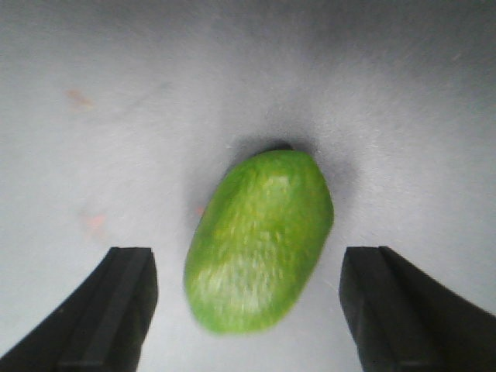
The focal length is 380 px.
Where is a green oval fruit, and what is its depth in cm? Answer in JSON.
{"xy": [264, 228], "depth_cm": 14.2}
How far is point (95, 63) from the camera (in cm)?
17.8
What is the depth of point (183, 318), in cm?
20.0
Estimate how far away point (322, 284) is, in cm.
19.4
